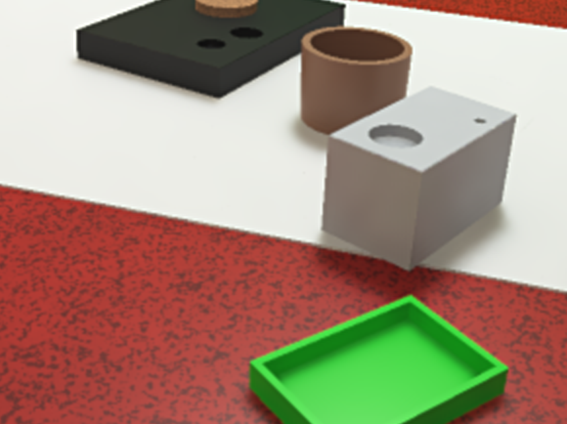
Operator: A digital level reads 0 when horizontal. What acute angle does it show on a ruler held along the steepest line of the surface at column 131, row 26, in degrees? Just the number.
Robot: 0
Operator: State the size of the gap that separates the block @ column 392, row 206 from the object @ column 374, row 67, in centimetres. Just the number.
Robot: 4
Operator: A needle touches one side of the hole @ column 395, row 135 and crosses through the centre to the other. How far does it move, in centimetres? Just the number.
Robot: 2
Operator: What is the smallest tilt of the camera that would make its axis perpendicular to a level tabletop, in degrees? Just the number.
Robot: 60
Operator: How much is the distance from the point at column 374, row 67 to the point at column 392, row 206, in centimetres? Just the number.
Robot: 12
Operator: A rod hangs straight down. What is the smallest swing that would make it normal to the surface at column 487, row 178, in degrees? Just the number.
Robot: 90
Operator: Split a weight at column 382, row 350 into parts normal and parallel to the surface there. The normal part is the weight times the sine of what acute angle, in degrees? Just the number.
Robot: 90
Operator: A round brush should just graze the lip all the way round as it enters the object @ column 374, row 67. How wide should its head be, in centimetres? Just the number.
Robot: 5
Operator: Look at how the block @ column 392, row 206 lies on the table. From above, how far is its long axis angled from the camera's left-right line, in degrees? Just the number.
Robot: 50
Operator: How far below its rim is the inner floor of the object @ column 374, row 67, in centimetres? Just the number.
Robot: 4
